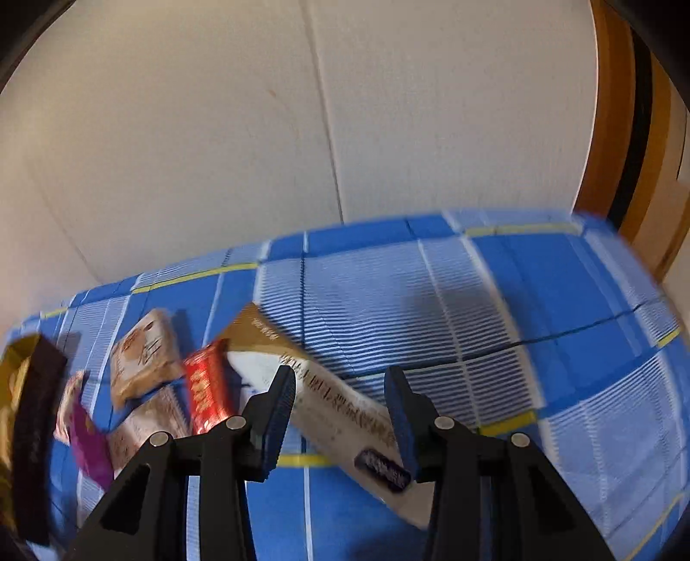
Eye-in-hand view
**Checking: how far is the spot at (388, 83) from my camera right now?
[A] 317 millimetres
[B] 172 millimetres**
[B]

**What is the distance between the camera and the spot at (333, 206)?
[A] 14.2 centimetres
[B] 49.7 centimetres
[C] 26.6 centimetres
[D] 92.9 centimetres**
[C]

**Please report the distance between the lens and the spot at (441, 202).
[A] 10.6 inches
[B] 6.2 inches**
[A]

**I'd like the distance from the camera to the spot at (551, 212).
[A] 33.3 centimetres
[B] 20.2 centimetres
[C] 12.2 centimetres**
[B]

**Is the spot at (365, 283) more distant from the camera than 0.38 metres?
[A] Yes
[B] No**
[B]

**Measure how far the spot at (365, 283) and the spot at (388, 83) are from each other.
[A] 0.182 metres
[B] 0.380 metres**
[A]

